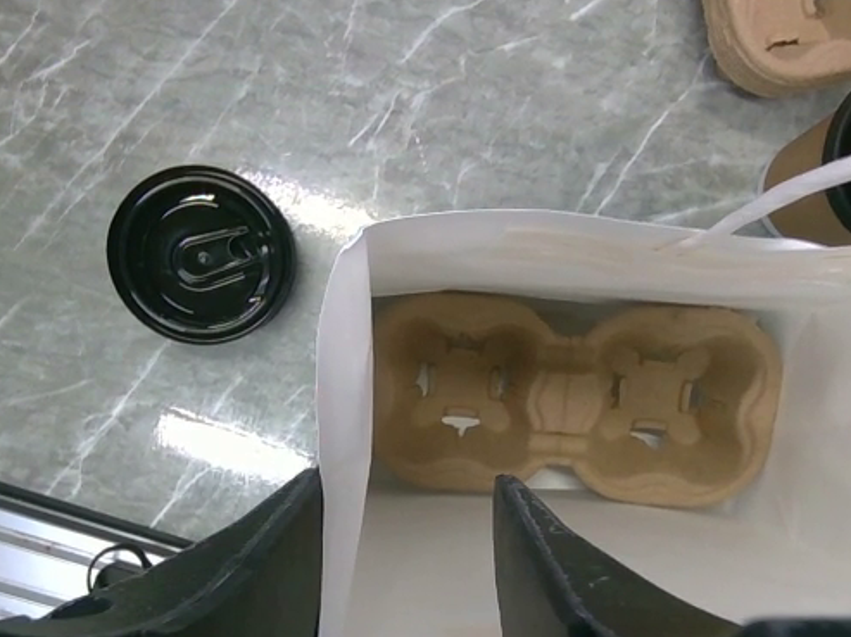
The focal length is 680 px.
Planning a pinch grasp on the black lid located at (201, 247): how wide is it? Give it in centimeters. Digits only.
8.9
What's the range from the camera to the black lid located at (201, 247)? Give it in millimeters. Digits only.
352
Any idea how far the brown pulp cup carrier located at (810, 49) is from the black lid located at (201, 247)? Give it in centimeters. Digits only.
33.5
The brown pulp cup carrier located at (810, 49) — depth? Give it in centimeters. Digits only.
35.0
